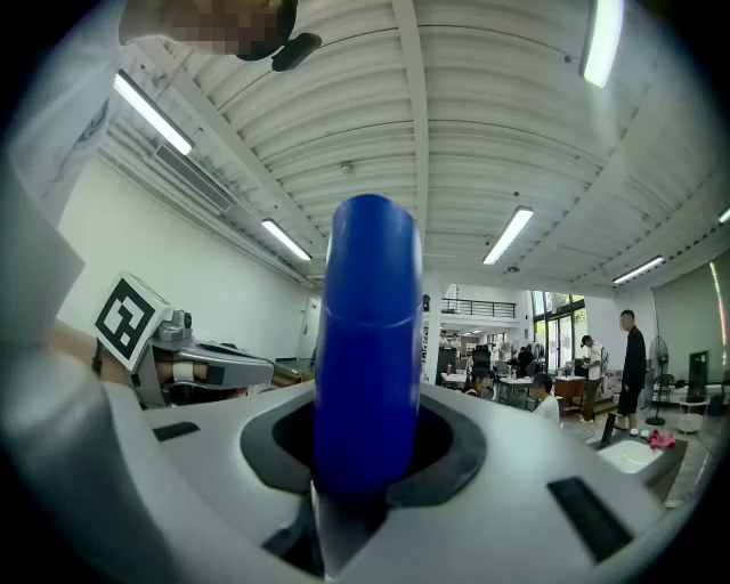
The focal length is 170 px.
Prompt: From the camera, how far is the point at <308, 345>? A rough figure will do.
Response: It's about 532 centimeters away.

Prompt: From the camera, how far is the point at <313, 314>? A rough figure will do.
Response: It's about 538 centimeters away.

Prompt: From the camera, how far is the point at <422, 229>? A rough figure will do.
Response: It's about 218 centimeters away.

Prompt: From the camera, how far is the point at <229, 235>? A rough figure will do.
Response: It's about 239 centimeters away.

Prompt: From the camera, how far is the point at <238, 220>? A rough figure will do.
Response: It's about 269 centimeters away.

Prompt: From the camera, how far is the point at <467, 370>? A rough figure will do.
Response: It's about 299 centimeters away.

